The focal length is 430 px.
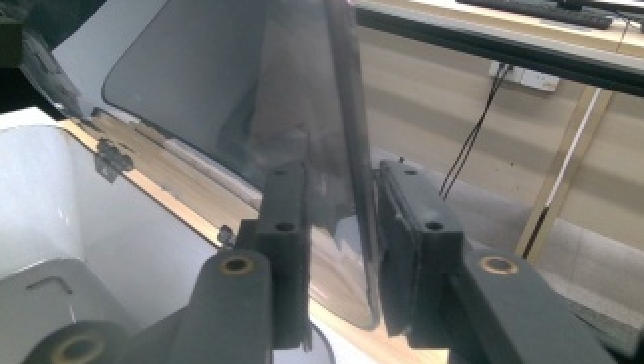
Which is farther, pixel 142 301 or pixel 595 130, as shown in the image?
pixel 595 130

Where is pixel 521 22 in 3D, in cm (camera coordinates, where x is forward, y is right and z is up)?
(107.3, 49.3, 39.5)

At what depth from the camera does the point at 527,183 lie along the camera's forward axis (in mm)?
1265

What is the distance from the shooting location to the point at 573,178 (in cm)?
119.4

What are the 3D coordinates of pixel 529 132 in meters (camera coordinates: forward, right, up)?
(1.198, 0.567, 0.137)

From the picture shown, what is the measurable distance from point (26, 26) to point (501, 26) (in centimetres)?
113.9

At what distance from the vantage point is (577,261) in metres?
1.495

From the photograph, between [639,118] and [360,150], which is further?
[639,118]

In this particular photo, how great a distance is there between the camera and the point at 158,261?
0.727 ft

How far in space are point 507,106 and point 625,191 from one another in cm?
36.1

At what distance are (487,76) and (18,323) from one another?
120.2 cm

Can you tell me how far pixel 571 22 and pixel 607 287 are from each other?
2.706ft

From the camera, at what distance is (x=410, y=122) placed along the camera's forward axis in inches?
55.18

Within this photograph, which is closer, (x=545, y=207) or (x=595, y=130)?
(x=595, y=130)

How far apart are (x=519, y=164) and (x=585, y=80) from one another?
1.668 ft

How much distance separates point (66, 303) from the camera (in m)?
0.256

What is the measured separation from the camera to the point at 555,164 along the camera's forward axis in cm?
120.0

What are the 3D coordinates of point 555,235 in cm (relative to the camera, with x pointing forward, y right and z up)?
(137.0, 72.4, -16.6)

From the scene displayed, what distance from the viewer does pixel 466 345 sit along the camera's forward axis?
0.232ft

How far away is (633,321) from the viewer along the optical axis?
1.298 metres

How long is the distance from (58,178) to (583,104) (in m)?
1.195

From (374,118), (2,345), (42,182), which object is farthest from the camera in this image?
(374,118)

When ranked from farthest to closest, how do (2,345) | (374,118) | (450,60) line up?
(374,118) → (450,60) → (2,345)
